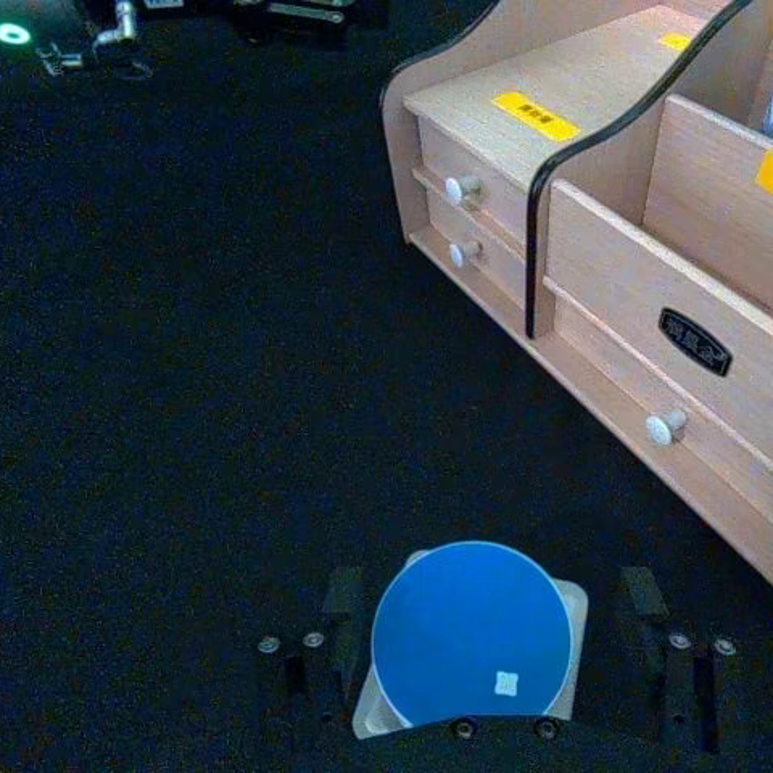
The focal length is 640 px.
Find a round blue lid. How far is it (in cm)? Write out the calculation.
Position in the image: (471, 628)
Edge pixels: (372, 640), (568, 622)
Size in pixels = sqrt((568 - 372)**2 + (640 - 622)**2) = 197 px
Physical size ~ 5.2 cm
Distance = focal length * physical size / size in pixels = 640 * 5.2 / 197 = 16.9 cm
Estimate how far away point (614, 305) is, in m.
0.241
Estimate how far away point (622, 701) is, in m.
0.206
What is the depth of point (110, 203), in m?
0.408
